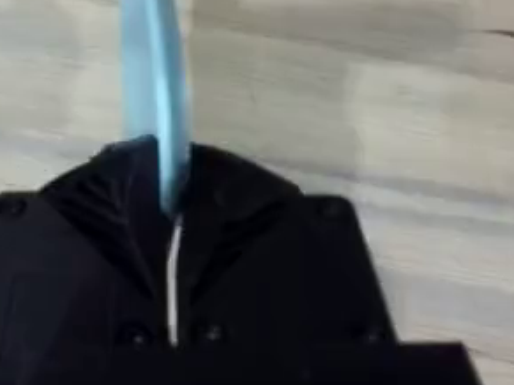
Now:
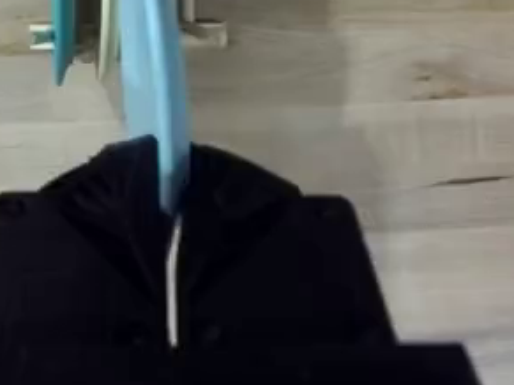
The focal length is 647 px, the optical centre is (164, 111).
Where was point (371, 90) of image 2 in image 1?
out of view
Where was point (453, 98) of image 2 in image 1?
out of view
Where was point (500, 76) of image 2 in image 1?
out of view
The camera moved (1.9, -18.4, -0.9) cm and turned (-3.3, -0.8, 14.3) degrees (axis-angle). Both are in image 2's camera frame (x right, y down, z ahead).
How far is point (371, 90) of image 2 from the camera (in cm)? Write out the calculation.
Match in image 1: out of view, so can't triangulate
Depth: about 43.1 cm
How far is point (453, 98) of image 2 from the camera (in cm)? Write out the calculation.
Match in image 1: out of view, so can't triangulate
Depth: about 43.1 cm
